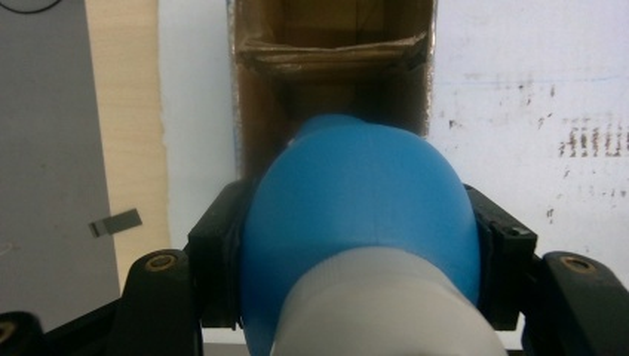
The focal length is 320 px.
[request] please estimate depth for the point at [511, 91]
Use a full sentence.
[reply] Looking through the camera, the point at [511, 91] is about 32.4 centimeters away.
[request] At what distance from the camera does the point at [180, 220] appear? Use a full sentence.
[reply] The point at [180, 220] has a depth from the camera of 37.1 centimeters.
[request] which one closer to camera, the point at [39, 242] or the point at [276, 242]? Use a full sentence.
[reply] In this photo, of the point at [39, 242] and the point at [276, 242], the one closer to the camera is the point at [276, 242].
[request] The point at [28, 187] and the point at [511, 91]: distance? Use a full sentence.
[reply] The distance separating the point at [28, 187] and the point at [511, 91] is roughly 135.5 centimeters.
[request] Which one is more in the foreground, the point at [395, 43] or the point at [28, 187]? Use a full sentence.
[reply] Between the point at [395, 43] and the point at [28, 187], the one that comes first in depth is the point at [395, 43].
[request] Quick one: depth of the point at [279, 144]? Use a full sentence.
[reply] The range from the camera to the point at [279, 144] is 27.3 centimeters.
